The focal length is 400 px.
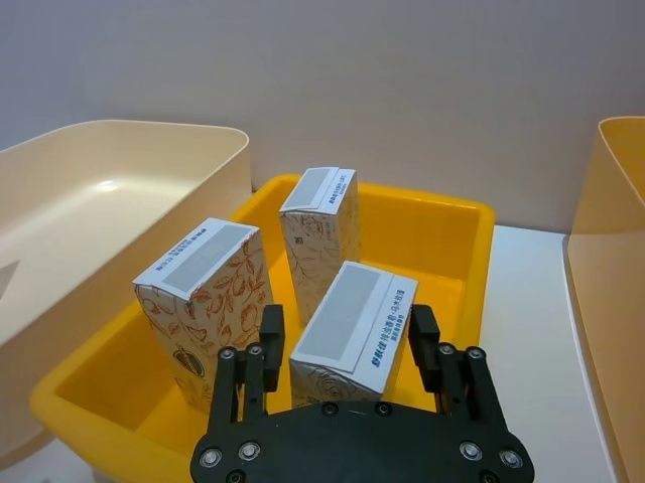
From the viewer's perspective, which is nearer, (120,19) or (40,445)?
(40,445)

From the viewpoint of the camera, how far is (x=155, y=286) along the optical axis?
0.178 meters

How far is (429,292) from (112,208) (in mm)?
361

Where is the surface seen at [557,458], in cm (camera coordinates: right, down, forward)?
(12.7, 11.8, 21.2)

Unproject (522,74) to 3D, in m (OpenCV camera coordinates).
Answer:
(0.161, -0.135, 0.318)

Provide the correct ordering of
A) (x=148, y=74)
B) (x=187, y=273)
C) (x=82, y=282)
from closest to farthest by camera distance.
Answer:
(x=187, y=273) → (x=82, y=282) → (x=148, y=74)

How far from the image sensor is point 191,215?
12.29 inches

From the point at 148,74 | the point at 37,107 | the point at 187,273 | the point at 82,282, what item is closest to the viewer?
the point at 187,273

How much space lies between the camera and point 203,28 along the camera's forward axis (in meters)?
0.382

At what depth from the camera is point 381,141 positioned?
38.8cm

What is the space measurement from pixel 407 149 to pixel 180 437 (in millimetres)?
305

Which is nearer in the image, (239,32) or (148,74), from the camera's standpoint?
(239,32)

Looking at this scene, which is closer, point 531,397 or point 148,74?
point 531,397

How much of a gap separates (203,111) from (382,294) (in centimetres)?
35.3

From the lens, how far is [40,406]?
0.547 feet

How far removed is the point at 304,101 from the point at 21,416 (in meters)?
0.327

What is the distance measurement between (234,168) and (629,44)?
1.069ft

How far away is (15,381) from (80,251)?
21.2cm

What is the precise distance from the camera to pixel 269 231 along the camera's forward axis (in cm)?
32.8

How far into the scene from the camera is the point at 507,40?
30.8 cm

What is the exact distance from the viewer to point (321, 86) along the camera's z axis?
1.232ft

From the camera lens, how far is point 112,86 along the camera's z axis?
457 millimetres

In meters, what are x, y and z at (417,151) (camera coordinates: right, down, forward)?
(0.090, -0.087, 0.382)
